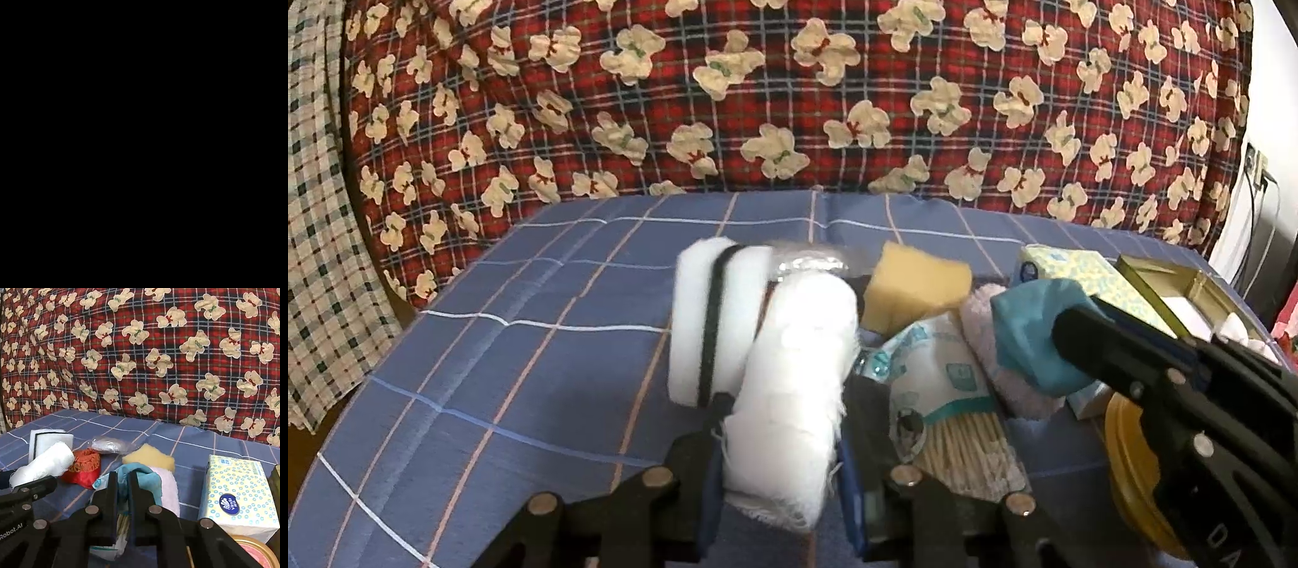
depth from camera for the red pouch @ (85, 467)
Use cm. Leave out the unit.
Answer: 22.9
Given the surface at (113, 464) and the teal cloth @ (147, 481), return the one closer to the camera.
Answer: teal cloth @ (147, 481)
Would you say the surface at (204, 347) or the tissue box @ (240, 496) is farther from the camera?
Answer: surface at (204, 347)
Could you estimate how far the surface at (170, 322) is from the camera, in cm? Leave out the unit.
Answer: 34.8
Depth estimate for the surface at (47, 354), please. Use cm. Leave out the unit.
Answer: 51.9
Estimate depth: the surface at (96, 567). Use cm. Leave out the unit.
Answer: 11.8
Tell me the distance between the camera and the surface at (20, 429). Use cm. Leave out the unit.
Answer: 40.6
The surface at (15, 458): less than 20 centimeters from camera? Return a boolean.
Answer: false
